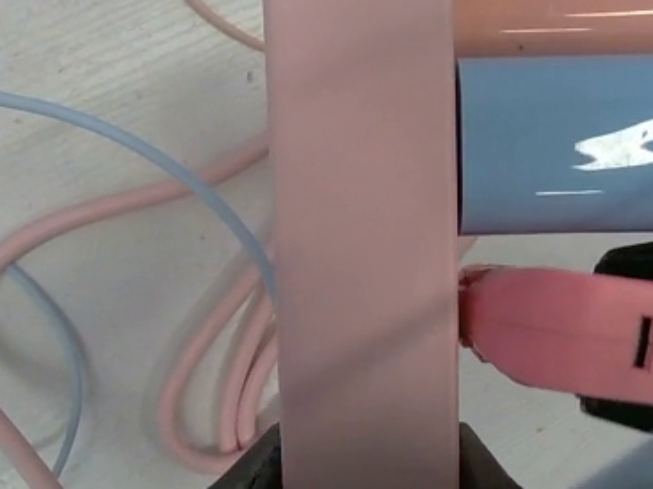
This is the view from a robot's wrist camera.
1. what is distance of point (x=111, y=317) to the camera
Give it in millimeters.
Depth: 255mm.
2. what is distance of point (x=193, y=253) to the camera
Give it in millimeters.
Depth: 261mm.
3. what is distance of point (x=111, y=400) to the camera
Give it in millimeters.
Depth: 257mm.
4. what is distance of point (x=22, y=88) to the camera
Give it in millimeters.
Depth: 244mm.
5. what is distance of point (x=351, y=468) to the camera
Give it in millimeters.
Depth: 99mm.
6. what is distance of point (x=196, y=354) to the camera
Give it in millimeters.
Depth: 260mm.
